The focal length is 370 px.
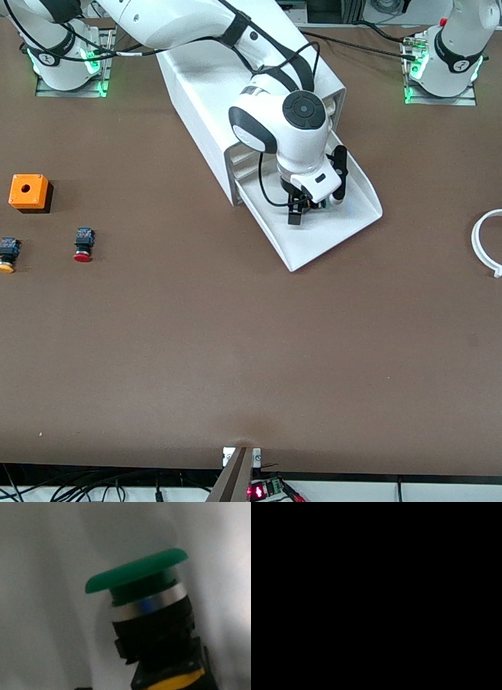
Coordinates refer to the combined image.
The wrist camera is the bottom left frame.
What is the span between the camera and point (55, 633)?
0.171 metres

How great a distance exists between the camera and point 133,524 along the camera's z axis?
158mm

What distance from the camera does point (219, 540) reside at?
0.153m

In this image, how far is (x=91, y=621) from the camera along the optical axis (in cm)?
16.7

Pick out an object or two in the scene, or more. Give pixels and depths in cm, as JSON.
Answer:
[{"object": "button", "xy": [155, 628], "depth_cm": 13.0}]

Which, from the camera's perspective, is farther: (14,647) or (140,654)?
(14,647)

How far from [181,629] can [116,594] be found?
0.026 m

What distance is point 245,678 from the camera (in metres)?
0.161

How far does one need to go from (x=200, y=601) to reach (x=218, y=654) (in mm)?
26

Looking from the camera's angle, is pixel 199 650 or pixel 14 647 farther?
pixel 14 647

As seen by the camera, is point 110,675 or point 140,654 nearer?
point 140,654

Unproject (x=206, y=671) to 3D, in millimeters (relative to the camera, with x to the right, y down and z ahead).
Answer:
(27, 26, 126)

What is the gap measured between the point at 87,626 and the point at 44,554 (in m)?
0.036

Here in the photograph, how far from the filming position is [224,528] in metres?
0.152

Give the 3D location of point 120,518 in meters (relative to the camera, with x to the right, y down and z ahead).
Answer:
(-0.002, -0.033, 0.158)

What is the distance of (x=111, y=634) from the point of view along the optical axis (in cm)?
16.7

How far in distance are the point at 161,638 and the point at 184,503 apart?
0.060m

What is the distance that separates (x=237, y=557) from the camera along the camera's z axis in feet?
0.502
